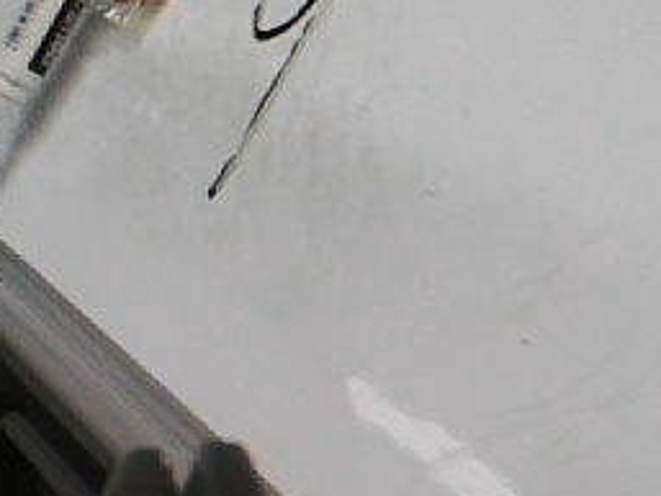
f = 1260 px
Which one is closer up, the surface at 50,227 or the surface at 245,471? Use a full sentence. The surface at 50,227 and the surface at 245,471 differ in depth, and the closer of them is the surface at 245,471.
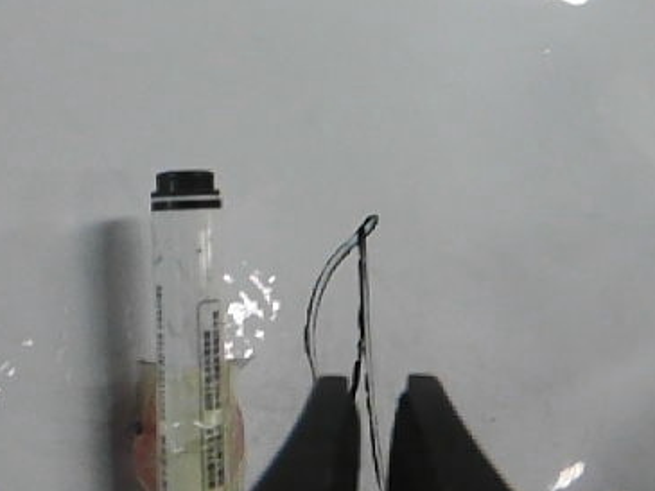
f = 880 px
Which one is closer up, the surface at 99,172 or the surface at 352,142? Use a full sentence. The surface at 99,172 and the surface at 352,142 differ in depth, and the closer of them is the surface at 99,172.
